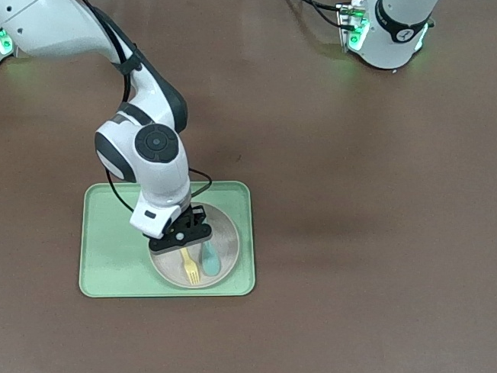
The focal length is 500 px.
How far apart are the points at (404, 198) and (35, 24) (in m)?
0.881
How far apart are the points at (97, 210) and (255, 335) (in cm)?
45.0
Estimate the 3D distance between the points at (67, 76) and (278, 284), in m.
0.745
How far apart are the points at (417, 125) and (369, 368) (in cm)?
60.1
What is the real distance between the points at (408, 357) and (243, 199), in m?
0.478
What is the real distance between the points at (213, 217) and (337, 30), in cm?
63.3
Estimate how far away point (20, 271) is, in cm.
111.9
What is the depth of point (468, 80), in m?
1.272
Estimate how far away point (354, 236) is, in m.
1.128
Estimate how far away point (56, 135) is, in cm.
123.8
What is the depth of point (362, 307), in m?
1.074
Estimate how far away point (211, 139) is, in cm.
122.5
